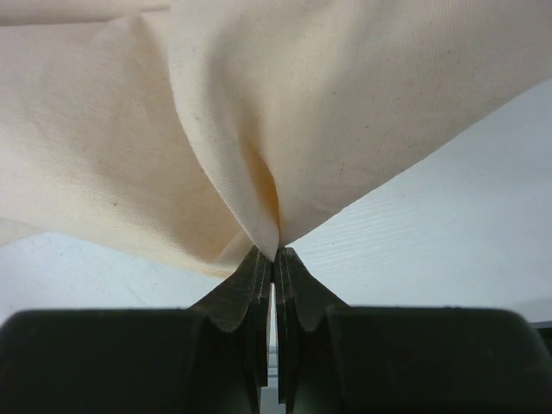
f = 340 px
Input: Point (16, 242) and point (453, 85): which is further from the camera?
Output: point (16, 242)
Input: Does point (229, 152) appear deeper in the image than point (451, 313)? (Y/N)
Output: Y.
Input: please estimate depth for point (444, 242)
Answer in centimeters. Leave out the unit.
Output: 23.5
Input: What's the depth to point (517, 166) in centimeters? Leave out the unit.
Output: 19.1
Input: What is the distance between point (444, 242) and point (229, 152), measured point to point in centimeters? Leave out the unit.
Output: 17.3
